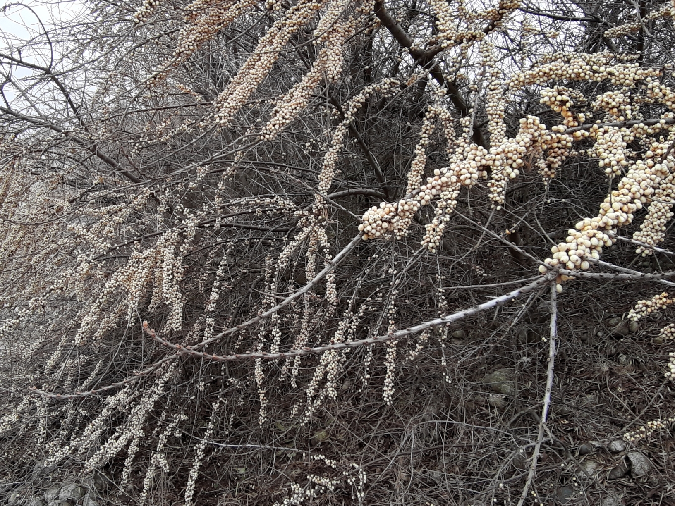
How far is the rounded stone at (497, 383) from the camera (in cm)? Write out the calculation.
Edge pixels: (483, 381), (516, 381)
Actual span ≈ 21.0 cm
Span in the image = 516 − 483 = 33 px
Focal length ≈ 520 px
Distance from the camera = focal length × actual span / span in the image = 520 × 21.0 / 33 = 330.9 cm
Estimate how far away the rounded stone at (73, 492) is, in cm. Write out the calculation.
Edge pixels: (59, 492), (85, 492)
Actual span ≈ 17.3 cm
Span in the image = 85 − 59 = 26 px
Distance from the camera = focal length × actual span / span in the image = 520 × 17.3 / 26 = 346.0 cm
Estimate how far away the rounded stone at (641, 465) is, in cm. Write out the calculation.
Edge pixels: (638, 451), (638, 477)
Actual span ≈ 13.3 cm
Span in the image = 477 − 451 = 26 px
Distance from the camera = focal length × actual span / span in the image = 520 × 13.3 / 26 = 266.0 cm
